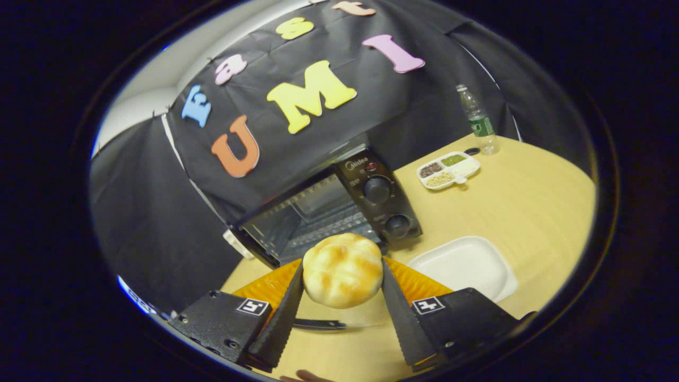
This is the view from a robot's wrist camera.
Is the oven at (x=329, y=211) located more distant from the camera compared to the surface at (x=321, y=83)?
no
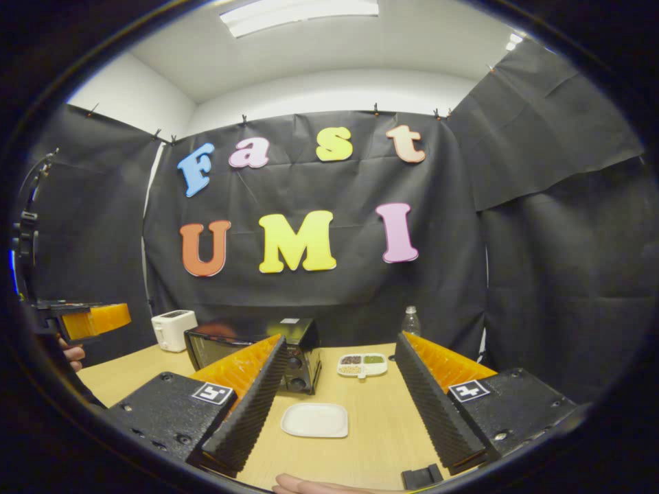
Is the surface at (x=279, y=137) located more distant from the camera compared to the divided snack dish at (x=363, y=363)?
yes
